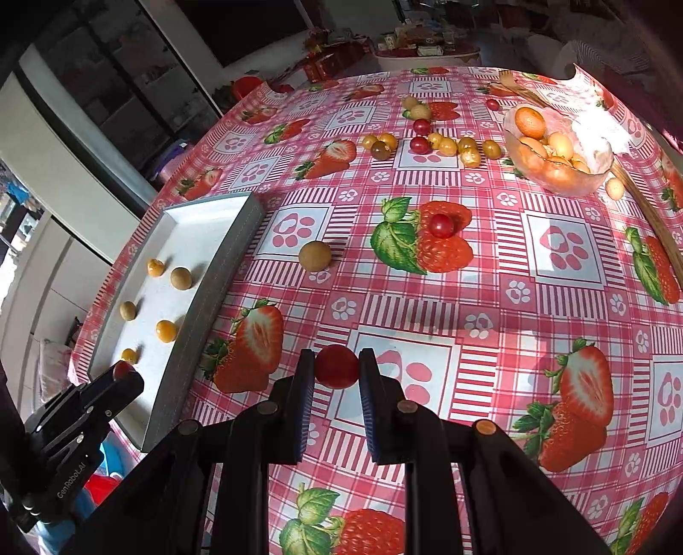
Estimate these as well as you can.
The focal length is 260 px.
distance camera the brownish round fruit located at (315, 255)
I'd say 205 mm.
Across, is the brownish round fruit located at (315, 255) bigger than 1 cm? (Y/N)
Y
